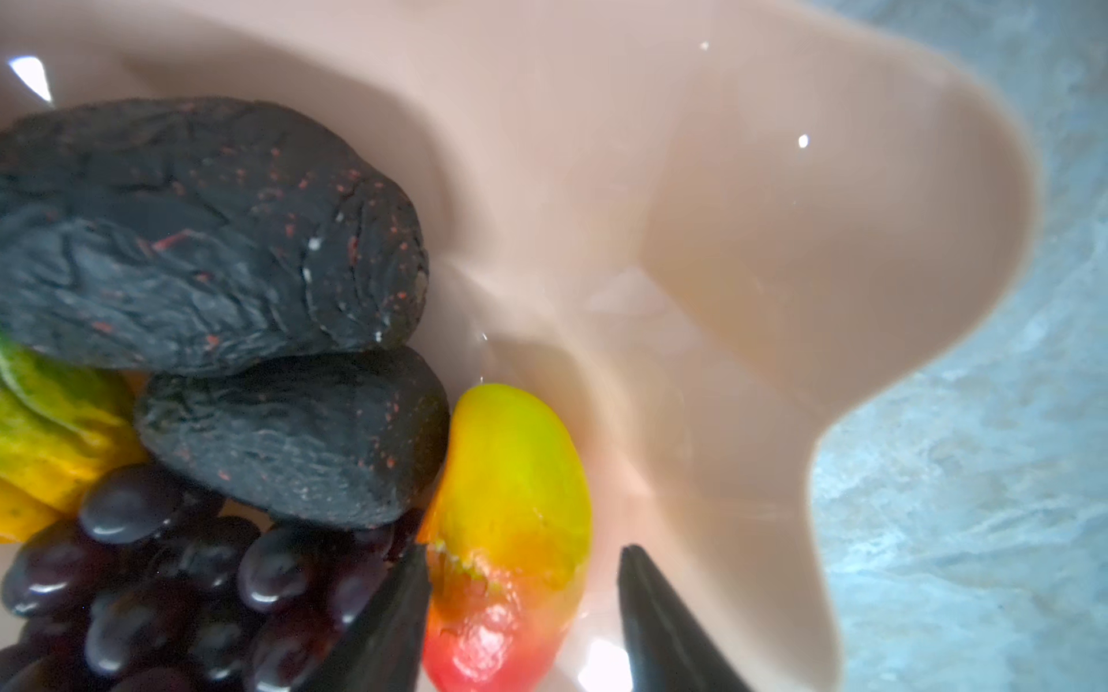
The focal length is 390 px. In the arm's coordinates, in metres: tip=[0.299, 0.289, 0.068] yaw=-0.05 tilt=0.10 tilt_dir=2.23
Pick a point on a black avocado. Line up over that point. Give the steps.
Black avocado: at (209, 243)
Where the gripper would land: (532, 567)
Gap right in the picture ≈ -0.053 m
Gap up in the picture ≈ 0.073 m
Picture right, in the arm's axes = (cos(yaw), sin(yaw)) = (cos(-0.05), sin(-0.05)) = (0.999, -0.050)
Picture up, in the arm's axes = (-sin(yaw), cos(yaw)) = (0.050, 0.999)
Move = gap right * picture right + gap up * picture up = -0.053 * (0.999, -0.050) + 0.073 * (0.050, 0.999) = (-0.049, 0.076) m
Target = tip + move = (0.299, 0.289) + (-0.049, 0.076) = (0.250, 0.365) m
Length of the move = sqrt((-0.049)^2 + 0.076^2) = 0.090 m
Lined up before the move (within 0.02 m)? 0.090 >= 0.02, so no
